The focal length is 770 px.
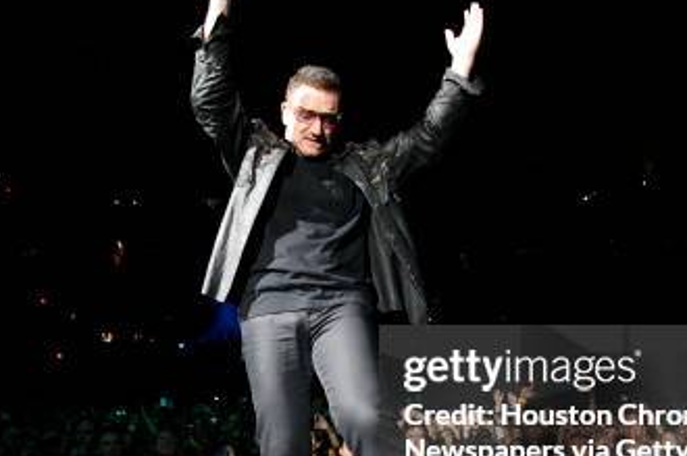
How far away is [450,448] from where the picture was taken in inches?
310

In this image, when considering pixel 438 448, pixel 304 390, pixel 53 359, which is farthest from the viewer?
pixel 53 359

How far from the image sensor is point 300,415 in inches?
92.1

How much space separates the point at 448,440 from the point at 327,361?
6.09 metres

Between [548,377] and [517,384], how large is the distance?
84cm

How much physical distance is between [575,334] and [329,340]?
15559 millimetres

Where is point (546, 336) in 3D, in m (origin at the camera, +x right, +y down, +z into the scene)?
(4.69, 2.55, 18.39)

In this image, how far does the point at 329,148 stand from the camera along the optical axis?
8.67ft

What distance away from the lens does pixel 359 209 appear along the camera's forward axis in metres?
2.58

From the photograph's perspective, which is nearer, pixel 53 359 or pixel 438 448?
pixel 438 448

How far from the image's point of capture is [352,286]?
8.08ft

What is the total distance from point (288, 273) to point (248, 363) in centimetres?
31

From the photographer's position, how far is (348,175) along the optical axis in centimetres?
260

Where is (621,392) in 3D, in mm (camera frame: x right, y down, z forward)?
(3039, 1827, 8746)

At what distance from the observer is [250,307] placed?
2434 millimetres

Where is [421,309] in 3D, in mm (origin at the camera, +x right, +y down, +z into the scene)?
(249, 267, 2531)

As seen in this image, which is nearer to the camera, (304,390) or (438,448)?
(304,390)

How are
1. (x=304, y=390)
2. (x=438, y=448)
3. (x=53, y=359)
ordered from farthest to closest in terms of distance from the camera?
(x=53, y=359)
(x=438, y=448)
(x=304, y=390)

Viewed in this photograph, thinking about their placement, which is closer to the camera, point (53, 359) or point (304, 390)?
point (304, 390)

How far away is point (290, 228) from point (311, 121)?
36 cm

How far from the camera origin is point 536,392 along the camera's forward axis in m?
7.90

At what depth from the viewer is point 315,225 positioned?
2505 millimetres

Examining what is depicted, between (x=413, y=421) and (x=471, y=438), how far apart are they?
2.68 ft
